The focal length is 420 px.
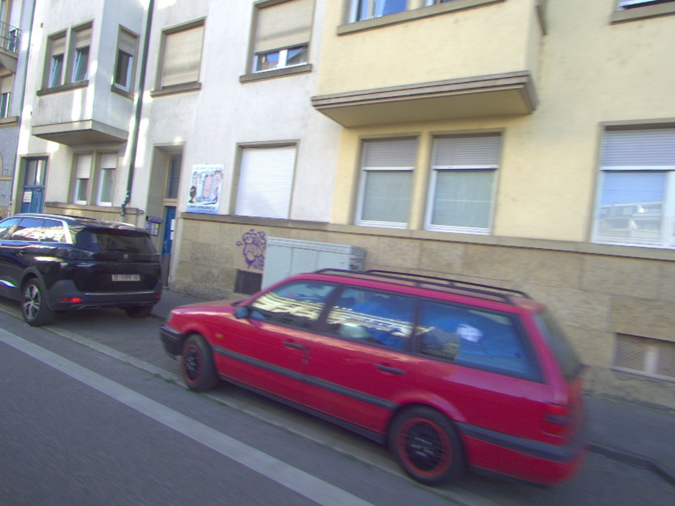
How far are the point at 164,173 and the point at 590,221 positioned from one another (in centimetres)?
1078

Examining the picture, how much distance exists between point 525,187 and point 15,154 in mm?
18961

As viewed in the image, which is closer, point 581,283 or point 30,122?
point 581,283

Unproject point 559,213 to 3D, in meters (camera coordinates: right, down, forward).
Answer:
(3.31, -0.56, 6.08)

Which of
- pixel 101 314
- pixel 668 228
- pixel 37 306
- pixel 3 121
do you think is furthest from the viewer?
pixel 3 121

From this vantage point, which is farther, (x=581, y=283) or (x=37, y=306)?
(x=37, y=306)

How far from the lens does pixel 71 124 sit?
12365mm

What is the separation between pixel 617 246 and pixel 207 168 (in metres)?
8.88

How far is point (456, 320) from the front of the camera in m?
3.16

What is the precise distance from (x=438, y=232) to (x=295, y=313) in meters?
3.72

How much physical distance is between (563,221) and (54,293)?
7500mm

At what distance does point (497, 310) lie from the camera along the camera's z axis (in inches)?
120

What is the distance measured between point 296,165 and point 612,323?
6.37 m

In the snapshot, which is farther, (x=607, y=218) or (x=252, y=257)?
(x=252, y=257)

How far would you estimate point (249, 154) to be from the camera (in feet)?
33.0

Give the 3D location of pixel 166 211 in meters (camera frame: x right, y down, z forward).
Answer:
(-4.89, -1.15, 12.22)

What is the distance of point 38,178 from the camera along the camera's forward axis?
1717 cm

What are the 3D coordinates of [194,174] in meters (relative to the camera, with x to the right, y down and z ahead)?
(-3.63, -1.92, 10.86)

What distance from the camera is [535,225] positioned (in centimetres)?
626

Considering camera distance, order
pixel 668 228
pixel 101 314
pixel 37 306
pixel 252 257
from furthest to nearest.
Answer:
pixel 252 257 > pixel 101 314 > pixel 37 306 > pixel 668 228

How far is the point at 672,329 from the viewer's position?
5198mm

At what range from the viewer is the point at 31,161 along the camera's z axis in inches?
656

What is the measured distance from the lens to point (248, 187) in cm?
995
